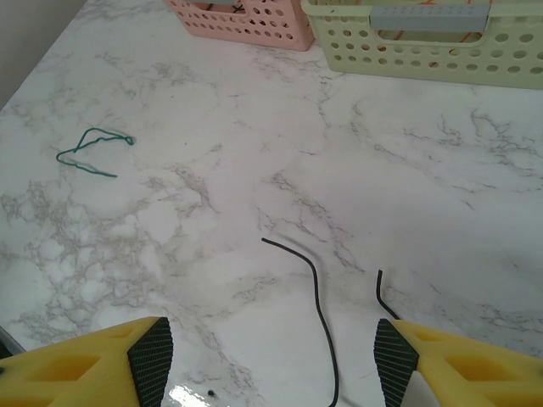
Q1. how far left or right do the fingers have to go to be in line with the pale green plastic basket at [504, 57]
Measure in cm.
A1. right 17.4 centimeters

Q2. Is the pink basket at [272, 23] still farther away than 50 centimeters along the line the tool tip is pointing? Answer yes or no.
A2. no

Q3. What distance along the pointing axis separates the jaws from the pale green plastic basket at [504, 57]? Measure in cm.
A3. 20.9 centimeters

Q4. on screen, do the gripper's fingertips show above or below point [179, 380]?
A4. above

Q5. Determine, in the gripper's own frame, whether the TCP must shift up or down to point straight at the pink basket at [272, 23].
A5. up

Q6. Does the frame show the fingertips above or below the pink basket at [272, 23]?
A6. below

